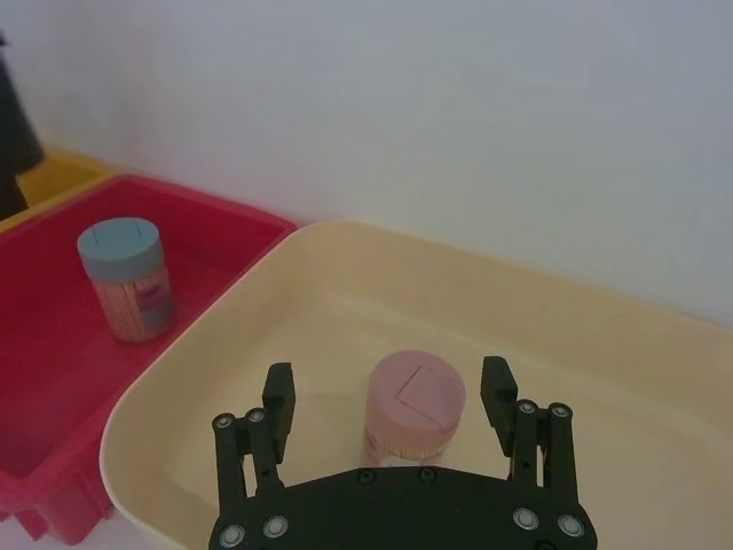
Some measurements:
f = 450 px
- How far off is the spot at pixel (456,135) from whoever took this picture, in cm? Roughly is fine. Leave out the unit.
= 29
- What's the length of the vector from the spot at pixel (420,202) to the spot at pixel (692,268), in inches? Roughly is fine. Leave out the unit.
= 7
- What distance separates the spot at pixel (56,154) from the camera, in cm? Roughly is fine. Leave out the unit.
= 40
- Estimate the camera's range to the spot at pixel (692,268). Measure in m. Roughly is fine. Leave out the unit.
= 0.28
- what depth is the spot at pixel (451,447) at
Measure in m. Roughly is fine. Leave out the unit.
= 0.29
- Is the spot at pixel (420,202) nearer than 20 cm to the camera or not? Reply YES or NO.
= NO
